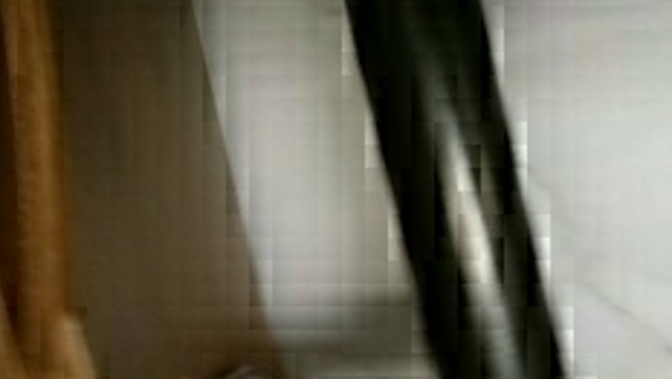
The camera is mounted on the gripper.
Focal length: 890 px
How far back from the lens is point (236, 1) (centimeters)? 21.7cm
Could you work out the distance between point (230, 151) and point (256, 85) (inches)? 0.7in
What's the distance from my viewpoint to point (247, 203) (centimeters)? 22.4cm
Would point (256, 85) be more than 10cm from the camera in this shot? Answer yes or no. Yes
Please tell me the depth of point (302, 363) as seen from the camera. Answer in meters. 0.228m
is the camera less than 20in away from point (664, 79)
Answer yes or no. Yes
